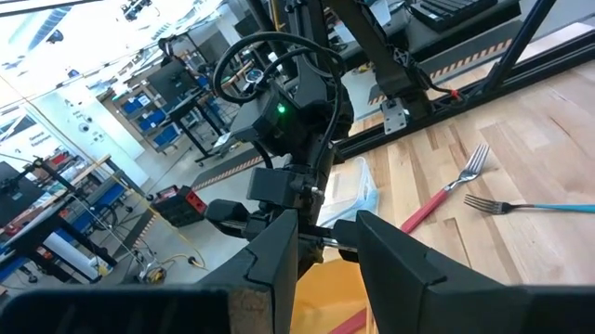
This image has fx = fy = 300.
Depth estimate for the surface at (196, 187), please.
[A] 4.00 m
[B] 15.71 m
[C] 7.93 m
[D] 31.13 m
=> A
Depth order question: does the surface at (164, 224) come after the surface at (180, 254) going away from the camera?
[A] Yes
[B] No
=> A
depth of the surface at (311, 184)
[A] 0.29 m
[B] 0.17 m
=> A
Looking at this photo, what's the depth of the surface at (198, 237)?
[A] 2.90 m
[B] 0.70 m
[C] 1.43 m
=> A
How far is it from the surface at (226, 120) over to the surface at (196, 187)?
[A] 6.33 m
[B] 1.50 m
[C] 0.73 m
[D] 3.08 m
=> B
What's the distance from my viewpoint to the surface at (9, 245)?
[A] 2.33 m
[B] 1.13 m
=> A
